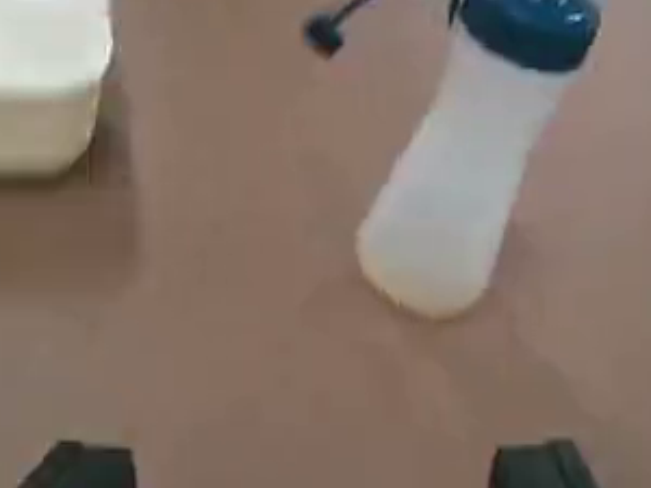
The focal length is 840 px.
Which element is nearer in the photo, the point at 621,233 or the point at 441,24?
the point at 621,233

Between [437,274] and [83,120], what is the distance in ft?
0.576

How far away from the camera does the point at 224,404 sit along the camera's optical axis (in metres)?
0.344

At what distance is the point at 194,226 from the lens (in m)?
0.407

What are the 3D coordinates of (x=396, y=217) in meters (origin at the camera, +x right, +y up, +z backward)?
(0.032, 0.012, -0.376)

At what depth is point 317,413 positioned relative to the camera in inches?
13.80

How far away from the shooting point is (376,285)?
40.4cm

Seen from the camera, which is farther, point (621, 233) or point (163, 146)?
point (621, 233)

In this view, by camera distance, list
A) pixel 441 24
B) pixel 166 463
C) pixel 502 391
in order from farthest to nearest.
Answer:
pixel 441 24
pixel 502 391
pixel 166 463

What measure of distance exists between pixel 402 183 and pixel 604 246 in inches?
6.41

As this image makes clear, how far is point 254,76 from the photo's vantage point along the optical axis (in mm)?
506

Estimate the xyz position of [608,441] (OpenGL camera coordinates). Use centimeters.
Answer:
(12.7, -8.8, -37.4)

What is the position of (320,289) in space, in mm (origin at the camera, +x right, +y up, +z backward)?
(-2, -21, -398)

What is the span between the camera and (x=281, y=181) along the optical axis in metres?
0.445

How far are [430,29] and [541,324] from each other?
27.0cm

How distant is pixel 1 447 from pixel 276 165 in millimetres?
203

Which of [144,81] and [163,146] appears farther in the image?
[144,81]

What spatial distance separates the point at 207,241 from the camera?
40.3 cm

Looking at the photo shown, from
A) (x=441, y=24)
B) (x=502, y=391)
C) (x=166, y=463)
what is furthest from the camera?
(x=441, y=24)

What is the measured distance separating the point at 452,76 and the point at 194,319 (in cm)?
15.1

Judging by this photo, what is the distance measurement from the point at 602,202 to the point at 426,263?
0.177 metres

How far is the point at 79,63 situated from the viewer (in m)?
0.374

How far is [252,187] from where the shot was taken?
0.437m
